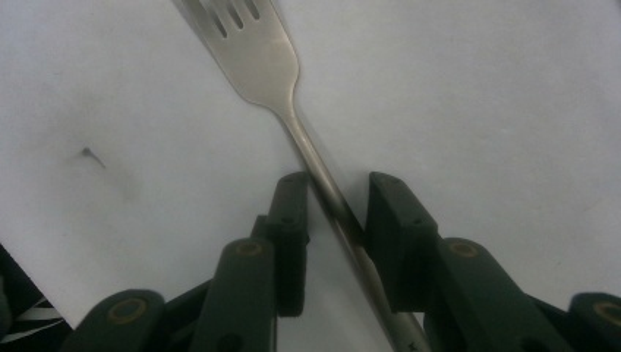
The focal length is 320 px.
Input: Quick one: depth of the surface at <41, 321> in inches? Format: JSON
Output: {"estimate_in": 4.6}
Input: Kindly provide the distance between the surface at <41, 321> and the surface at <371, 209>. Give it in inches. Format: JSON
Output: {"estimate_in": 5.0}
Input: How far is the surface at <566, 267> from where the picture was taken in inches? Format: JSON
Output: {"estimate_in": 4.5}
